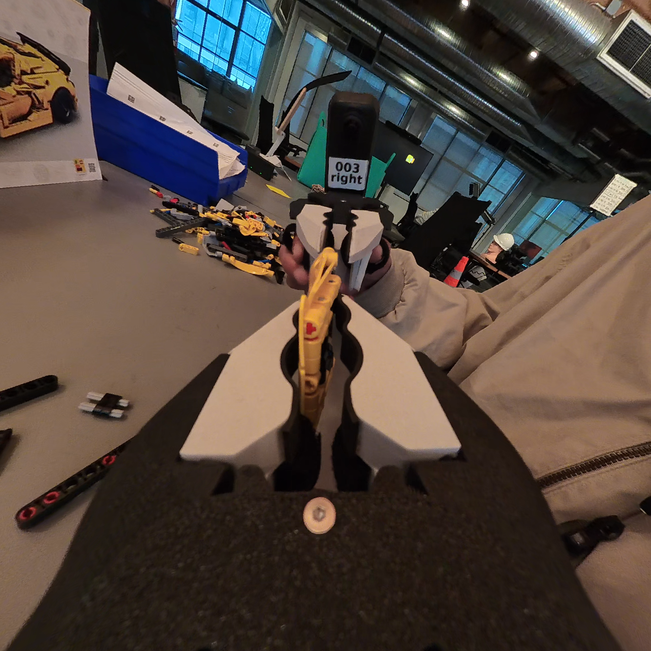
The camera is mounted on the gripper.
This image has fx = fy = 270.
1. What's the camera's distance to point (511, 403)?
26.5 cm
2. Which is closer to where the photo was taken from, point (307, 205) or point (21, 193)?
Point (307, 205)
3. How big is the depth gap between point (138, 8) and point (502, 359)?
76.2 cm
